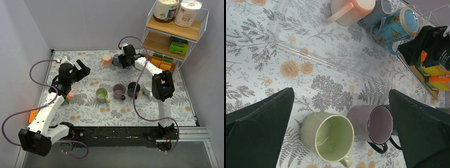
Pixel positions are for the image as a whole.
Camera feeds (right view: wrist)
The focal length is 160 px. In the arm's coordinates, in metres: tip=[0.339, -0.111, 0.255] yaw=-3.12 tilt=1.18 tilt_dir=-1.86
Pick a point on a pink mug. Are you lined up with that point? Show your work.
Pink mug: at (352, 3)
Going straight down, the gripper lands at: (275, 98)
Gap right in the picture: about 0.127 m
Gap up in the picture: about 0.219 m
Picture right, in the arm's axes = (cos(yaw), sin(yaw)) = (cos(-3.12), sin(-3.12)) = (-1.000, -0.022)
Picture up, in the arm's axes = (-sin(yaw), cos(yaw)) = (0.022, -1.000)
Move = gap right * picture right + gap up * picture up = 0.127 * (-1.000, -0.022) + 0.219 * (0.022, -1.000) = (-0.122, -0.222) m
Goal = tip + move = (0.339, -0.111) + (-0.122, -0.222) = (0.217, -0.333) m
Distance to move = sqrt((-0.122)^2 + (-0.222)^2) = 0.253 m
Lined up (within 0.02 m)? 0.253 >= 0.02, so no
